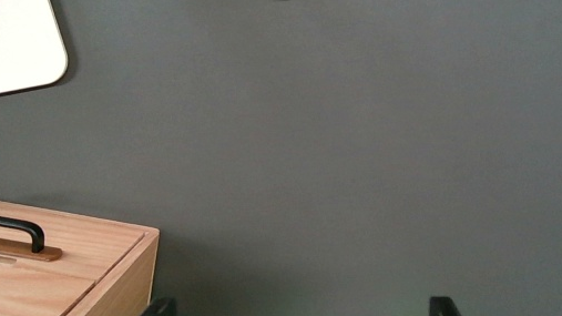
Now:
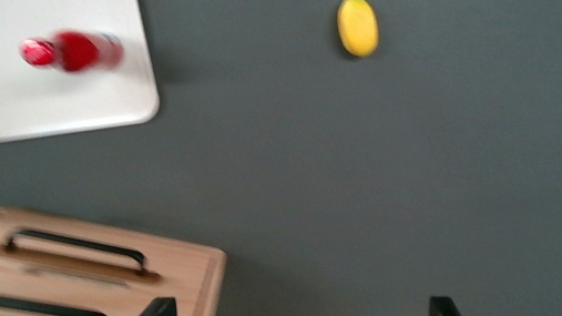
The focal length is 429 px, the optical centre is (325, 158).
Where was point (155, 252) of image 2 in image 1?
[69, 229]
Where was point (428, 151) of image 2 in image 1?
[387, 101]
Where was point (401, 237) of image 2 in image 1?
[366, 206]
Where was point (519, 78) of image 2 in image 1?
[490, 5]
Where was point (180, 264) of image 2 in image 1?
[93, 241]
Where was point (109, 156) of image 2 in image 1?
[22, 127]
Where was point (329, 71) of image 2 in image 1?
[259, 13]
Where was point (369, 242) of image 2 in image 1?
[328, 213]
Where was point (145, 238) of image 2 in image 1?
[67, 217]
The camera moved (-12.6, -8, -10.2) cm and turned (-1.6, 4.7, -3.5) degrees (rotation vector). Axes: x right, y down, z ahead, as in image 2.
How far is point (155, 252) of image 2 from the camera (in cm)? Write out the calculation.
Match in image 1: (69, 229)
Lens distortion: small
With the camera's turn undone = (69, 229) rotated by (1.6, -4.7, 3.5) degrees = (16, 203)
Disparity in x = 16 − 155 = -139 px
Pixels from centre = 16 − 325 = -309 px
Depth = (focal length × move right − pixels from centre × move ahead) ÷ disparity = (429 × (-12.6) − (-309) × (-10.2)) ÷ (-139) = (-5405.4 − 3151.8) ÷ (-139) = -8557.2 ÷ (-139) = 61.6 cm
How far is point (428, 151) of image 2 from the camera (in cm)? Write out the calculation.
Match in image 1: (387, 101)
Lens distortion: small
With the camera's turn undone = (387, 101) rotated by (1.6, -4.7, 3.5) degrees = (355, 92)
Disparity in x = 355 − 428 = -73 px
Pixels from centre = 355 − 325 = 30 px
Depth = (focal length × move right − pixels from centre × move ahead) ÷ disparity = (429 × (-12.6) − 30 × (-10.2)) ÷ (-73) = (-5405.4 − (-306)) ÷ (-73) = -5099.4 ÷ (-73) = 69.9 cm
